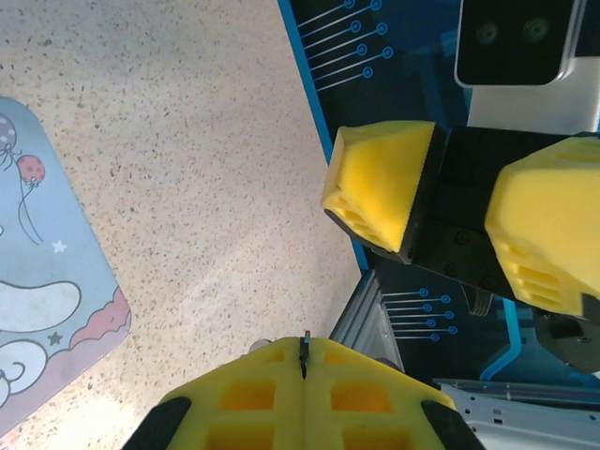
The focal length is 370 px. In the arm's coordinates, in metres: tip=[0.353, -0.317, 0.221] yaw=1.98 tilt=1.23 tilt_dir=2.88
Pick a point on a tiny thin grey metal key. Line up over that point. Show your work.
Tiny thin grey metal key: at (305, 345)
Where the gripper would land: (40, 356)
Error right in the picture ≈ -0.009 m, ignoring height (the point only appears right of the landing spot because of the viewpoint)
Error up in the picture ≈ 0.003 m
Picture right, in the arm's axes = (cos(yaw), sin(yaw)) = (cos(1.98), sin(1.98)) = (-0.398, 0.917)
Picture up, in the arm's axes = (-sin(yaw), cos(yaw)) = (-0.917, -0.398)
Move = error right × picture right + error up × picture up = -0.009 × (-0.398, 0.917) + 0.003 × (-0.917, -0.398) = (0.001, -0.009) m
Target = tip + move = (0.353, -0.317) + (0.001, -0.009) = (0.354, -0.326) m
Distance to move = √(0.001² + (-0.009)²) = 0.009 m
Already lined up (within 0.02 m)? 0.009 < 0.02, so yes
